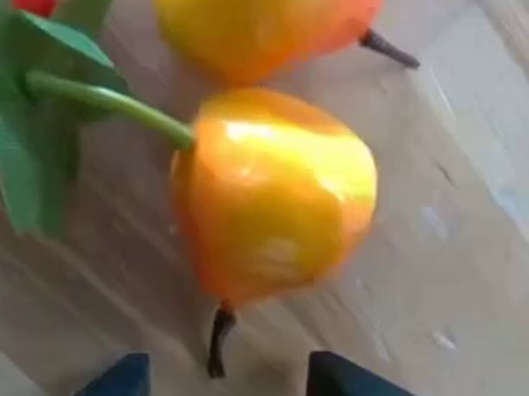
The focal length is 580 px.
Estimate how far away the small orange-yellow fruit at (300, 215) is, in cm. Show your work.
Actual span ≈ 2.9 cm
Edges: (185, 241), (376, 198)
Apparent span = √((376 - 185)² + (241 - 198)²) = 196 px
Depth = focal length · actual span / apparent span = 580 · 2.9 / 196 = 8.6 cm
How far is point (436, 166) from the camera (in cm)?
10.7
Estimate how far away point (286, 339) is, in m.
0.112
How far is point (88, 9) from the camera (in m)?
0.083
